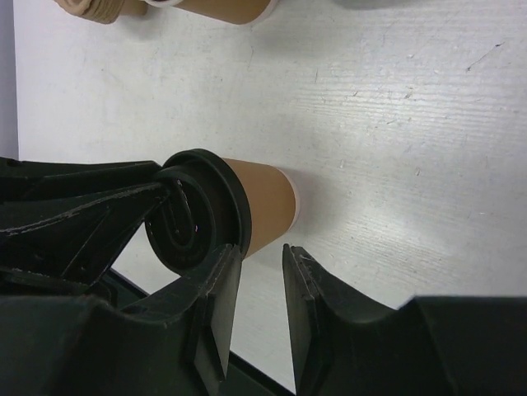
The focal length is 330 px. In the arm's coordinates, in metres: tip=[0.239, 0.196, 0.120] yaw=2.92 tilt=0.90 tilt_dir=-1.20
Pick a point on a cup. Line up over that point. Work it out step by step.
Cup: pixel (233, 11)
Where the gripper would land: (349, 201)
Error right in the image: about -0.086 m
Error up in the image: about 0.142 m
Image right, in the arm's axes = (cos(yaw), sin(yaw)) = (cos(2.92), sin(2.92)) = (-0.976, 0.220)
Image up, in the arm's axes = (-sin(yaw), cos(yaw)) = (-0.220, -0.976)
Move = error right * image right + error up * image up = -0.086 * (-0.976, 0.220) + 0.142 * (-0.220, -0.976) = (0.053, -0.158) m
New position = tip + move = (0.239, 0.196) + (0.053, -0.158) = (0.292, 0.038) m
Length of the move = sqrt(0.053^2 + (-0.158)^2) = 0.167 m
Lined up to begin with (within 0.02 m)? 0.167 >= 0.02, so no
